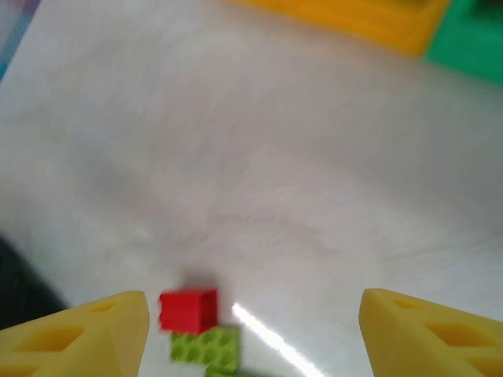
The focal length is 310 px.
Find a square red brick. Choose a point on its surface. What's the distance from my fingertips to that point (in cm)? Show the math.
Where the fingertips would meet: at (252, 306), depth ≈ 9.3 cm
Square red brick: at (189, 310), depth ≈ 24.6 cm
Forward = object depth − fingertip depth = 24.6 − 9.3 = 15.3 cm
Right of the fingertips ≈ -4.8 cm
Down from the fingertips ≈ 6.2 cm
Straight-line distance = √(forward² + right² + down²) = √(15.3² + (-4.8)² + 6.2²) = 17.2 cm
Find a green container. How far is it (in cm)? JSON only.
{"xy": [467, 45], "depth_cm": 18.8}
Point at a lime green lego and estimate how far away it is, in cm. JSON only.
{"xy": [214, 349], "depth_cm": 25.5}
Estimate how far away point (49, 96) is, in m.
0.409
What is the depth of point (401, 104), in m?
0.238
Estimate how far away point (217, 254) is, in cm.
27.9
